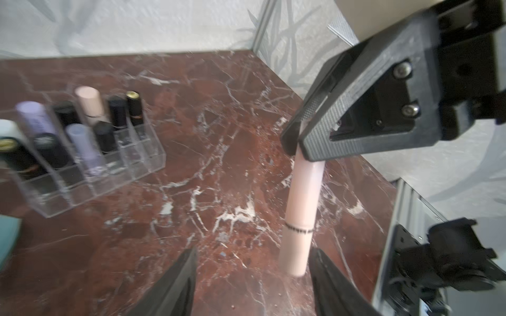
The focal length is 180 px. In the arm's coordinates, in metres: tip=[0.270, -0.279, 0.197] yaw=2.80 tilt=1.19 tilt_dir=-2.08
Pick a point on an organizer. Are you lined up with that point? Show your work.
Organizer: at (60, 190)
Where the gripper would land if lowered straight down: (195, 289)
Offset right in the picture ≈ -0.187 m
Offset up in the picture ≈ 0.091 m
Picture right, in the arm's axes = (cos(yaw), sin(yaw)) = (cos(2.80), sin(2.80)) = (-0.942, 0.335)
Picture up, in the arm's axes = (-sin(yaw), cos(yaw)) = (-0.335, -0.942)
Move = offset right × picture right + offset up × picture up = -0.187 × (-0.942, 0.335) + 0.091 × (-0.335, -0.942) = (0.146, -0.148) m
Target = tip + move = (0.270, -0.279) + (0.146, -0.148) = (0.416, -0.427) m
Length of the move = √(0.146² + (-0.148)²) = 0.208 m
Lined up (within 0.02 m)? 0.208 ≥ 0.02, so no
